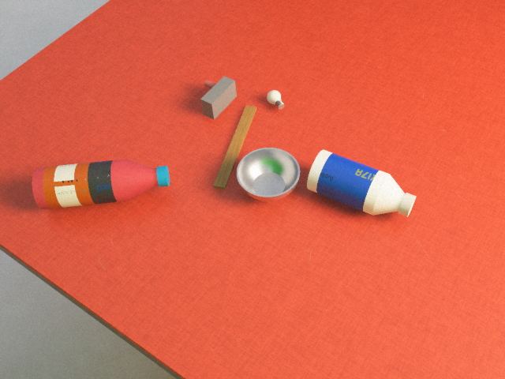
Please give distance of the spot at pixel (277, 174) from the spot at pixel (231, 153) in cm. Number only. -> 8.4
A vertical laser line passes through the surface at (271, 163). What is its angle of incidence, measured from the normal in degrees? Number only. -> 50
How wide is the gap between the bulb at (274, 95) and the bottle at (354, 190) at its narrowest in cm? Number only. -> 13.9
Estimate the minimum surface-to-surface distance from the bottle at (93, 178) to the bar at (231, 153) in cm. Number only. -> 6.4
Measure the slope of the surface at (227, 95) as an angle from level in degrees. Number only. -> 89
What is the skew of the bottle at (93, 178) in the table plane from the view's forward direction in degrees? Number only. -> 90
